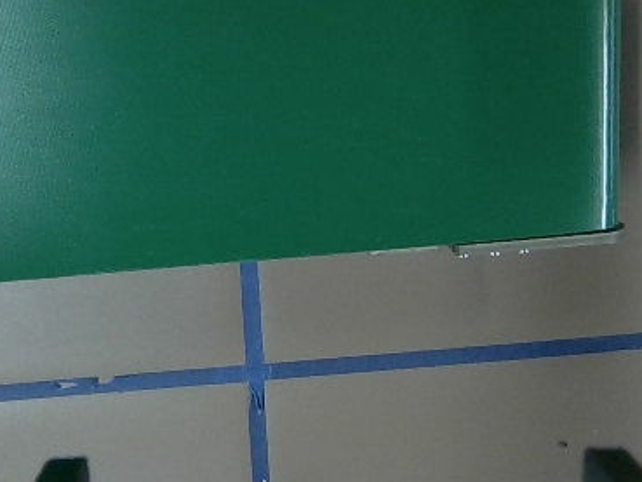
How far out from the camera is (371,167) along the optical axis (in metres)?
0.36

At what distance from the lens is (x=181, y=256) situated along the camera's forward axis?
364 millimetres

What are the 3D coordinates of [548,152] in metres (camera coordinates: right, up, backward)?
(0.103, 0.040, -0.370)

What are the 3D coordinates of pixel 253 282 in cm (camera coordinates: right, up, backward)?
(-3.7, -2.3, -44.4)

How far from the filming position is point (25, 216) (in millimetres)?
353

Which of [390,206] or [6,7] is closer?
[6,7]

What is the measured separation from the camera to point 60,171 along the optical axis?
1.148 ft

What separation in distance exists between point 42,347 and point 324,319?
0.16 m

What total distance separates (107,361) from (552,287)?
0.824 ft

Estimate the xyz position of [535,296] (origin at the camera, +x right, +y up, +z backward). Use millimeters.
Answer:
(119, -31, -464)

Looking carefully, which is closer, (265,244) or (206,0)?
(206,0)

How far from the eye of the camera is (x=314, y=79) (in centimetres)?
35.1

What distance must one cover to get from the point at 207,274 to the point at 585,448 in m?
0.24

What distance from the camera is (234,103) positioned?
350 millimetres

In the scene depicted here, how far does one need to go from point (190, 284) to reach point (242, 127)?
12.1 cm

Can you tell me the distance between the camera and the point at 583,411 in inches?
19.21

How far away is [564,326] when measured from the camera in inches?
18.56

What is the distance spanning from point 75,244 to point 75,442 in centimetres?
15.5

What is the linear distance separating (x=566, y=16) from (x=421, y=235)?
0.12 meters

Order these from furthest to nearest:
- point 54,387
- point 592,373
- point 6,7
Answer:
point 592,373, point 54,387, point 6,7

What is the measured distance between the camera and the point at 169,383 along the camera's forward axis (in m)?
0.46

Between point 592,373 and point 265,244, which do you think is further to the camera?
point 592,373

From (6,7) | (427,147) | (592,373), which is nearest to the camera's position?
(6,7)
